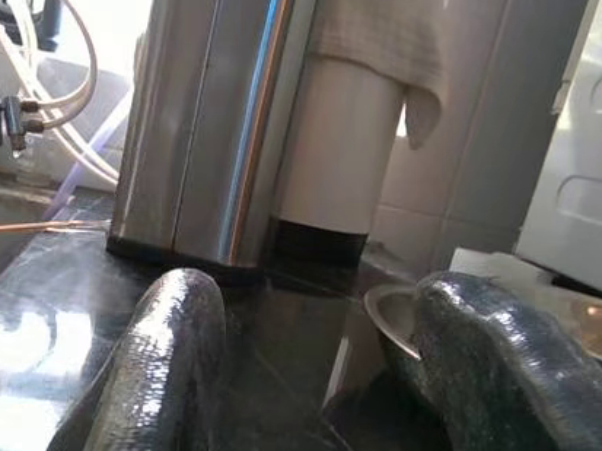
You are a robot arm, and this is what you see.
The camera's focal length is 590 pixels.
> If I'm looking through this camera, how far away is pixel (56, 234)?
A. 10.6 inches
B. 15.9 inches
B. 15.9 inches
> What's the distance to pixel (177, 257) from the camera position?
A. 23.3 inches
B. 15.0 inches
B. 15.0 inches
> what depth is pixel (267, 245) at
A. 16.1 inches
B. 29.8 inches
A. 16.1 inches
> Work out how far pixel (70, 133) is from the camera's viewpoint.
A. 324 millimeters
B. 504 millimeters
B. 504 millimeters
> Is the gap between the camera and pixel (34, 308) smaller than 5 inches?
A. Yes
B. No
B. No
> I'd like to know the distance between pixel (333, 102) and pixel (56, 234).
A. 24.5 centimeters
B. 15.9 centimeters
A. 24.5 centimeters
